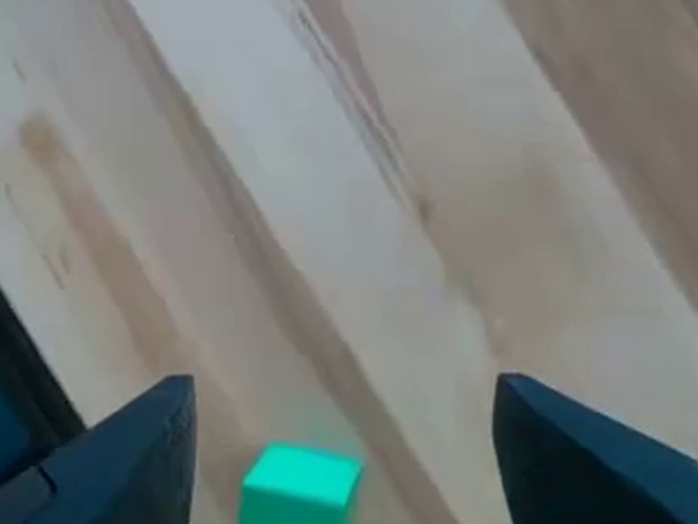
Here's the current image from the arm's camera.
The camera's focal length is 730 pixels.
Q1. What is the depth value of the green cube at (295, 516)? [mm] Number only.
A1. 199

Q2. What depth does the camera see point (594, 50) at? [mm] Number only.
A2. 199

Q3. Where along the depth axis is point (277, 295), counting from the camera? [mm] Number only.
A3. 222

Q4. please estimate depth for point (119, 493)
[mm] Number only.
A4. 67

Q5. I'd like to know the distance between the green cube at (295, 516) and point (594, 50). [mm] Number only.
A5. 150

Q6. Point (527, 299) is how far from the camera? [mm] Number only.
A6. 210

